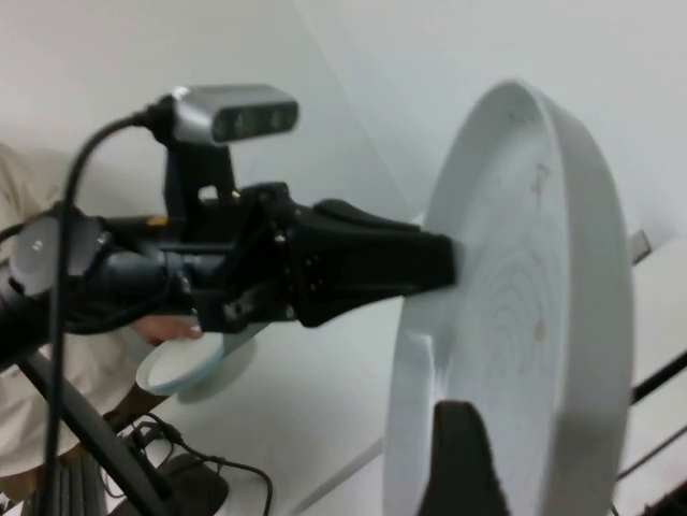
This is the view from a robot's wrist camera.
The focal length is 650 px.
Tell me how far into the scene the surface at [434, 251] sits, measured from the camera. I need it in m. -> 0.283
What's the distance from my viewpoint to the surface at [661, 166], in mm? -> 760
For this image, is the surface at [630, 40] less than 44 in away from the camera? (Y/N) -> Y
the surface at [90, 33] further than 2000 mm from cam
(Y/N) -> N
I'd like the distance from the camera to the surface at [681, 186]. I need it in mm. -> 755
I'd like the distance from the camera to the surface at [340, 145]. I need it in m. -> 1.285
